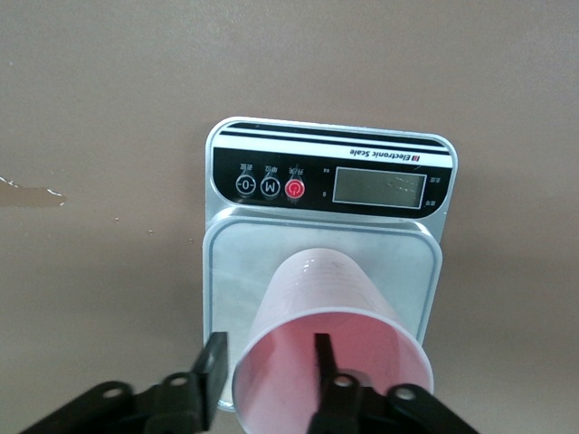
Locate the small scale and estimate the distance from the camera (millimeters).
Answer:
column 326, row 186, 210 mm
Say the depth of the spot at pixel column 134, row 34. In millimeters, please.
Answer:
roughly 200 mm
pink cup visible? (Y/N)
Answer:
Y
